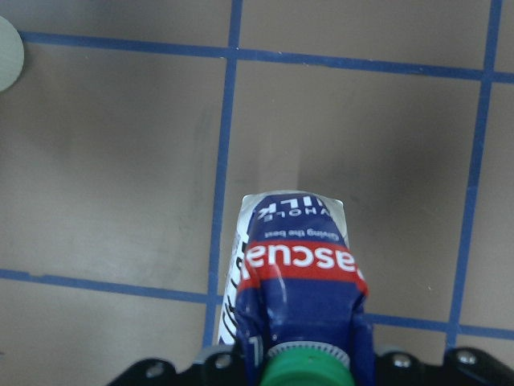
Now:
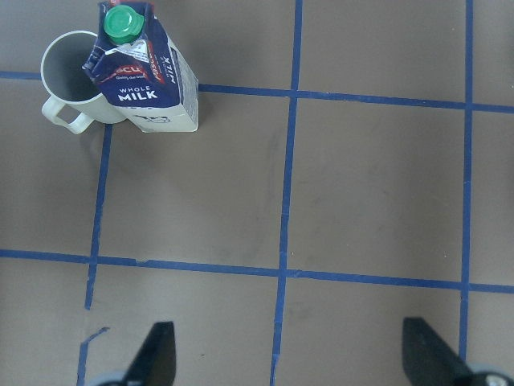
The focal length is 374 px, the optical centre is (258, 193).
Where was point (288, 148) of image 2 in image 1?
[223, 133]
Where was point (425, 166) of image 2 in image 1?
[414, 164]
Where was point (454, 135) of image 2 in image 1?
[461, 119]
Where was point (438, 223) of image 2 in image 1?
[426, 243]
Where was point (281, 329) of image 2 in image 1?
hidden
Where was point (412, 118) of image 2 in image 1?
[401, 93]
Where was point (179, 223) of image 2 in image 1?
[80, 231]
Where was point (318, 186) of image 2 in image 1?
[262, 187]
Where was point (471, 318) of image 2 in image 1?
hidden
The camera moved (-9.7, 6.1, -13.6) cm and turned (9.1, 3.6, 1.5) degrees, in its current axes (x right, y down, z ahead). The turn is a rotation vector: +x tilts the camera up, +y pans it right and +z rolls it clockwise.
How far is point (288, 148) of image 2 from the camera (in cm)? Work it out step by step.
Same point in image 1: (223, 133)
Lens distortion: small
Without the rotation = (223, 133) rotated by (-9.1, -3.6, -1.5) degrees = (199, 194)
Disparity in x = 199 - 288 = -89 px
Pixels from centre = 199 - 258 = -59 px
Depth = (focal length · move right - pixels from centre · move ahead) / disparity = (374 · (-9.7) - (-59) · (-13.6)) / (-89) = (-3627.8 - 802.4) / (-89) = -4430.2 / (-89) = 49.8 cm
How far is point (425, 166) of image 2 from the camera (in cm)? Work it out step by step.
Same point in image 1: (414, 164)
Lens distortion: small
Without the rotation = (414, 164) rotated by (-9.1, -3.6, -1.5) degrees = (387, 220)
Disparity in y = 220 - 166 = 54 px
Pixels from centre = 220 - 193 = 27 px
Depth = (focal length · move down - pixels from centre · move ahead) / disparity = (374 · 6.1 - 27 · (-13.6)) / 54 = (2281.4 - (-367.2)) / 54 = 2648.6 / 54 = 49.0 cm
